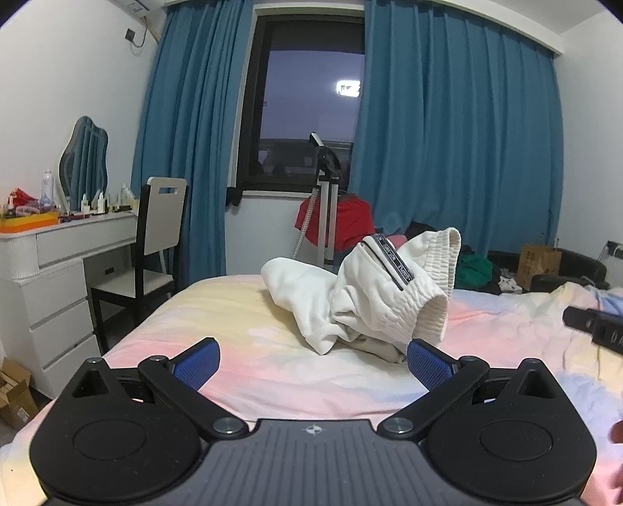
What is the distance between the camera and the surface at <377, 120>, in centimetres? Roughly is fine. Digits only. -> 172
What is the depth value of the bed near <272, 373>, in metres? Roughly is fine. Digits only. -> 0.37
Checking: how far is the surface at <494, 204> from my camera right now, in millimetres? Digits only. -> 1662
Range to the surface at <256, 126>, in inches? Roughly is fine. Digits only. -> 82
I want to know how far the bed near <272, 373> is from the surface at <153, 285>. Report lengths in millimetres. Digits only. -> 1389
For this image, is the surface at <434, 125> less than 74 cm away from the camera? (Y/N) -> N
